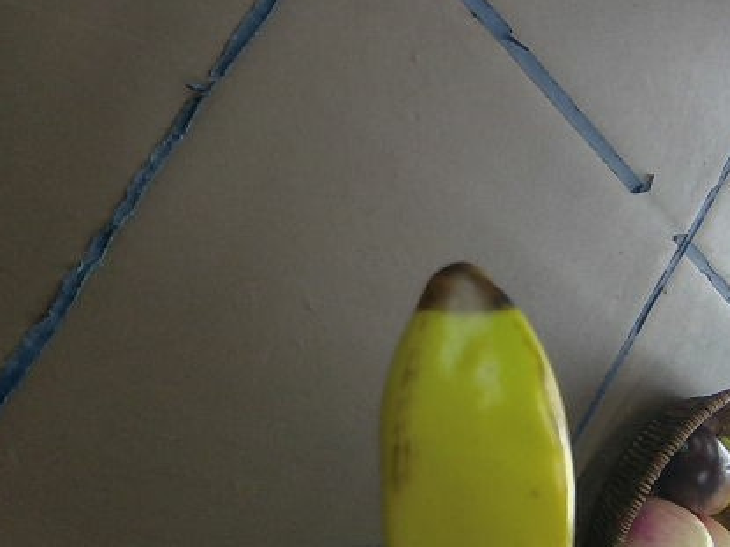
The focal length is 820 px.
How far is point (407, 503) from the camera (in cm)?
13.4
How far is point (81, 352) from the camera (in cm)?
31.3
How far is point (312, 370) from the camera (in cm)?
39.4
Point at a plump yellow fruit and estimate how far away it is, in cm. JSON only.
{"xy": [475, 456], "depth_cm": 13.3}
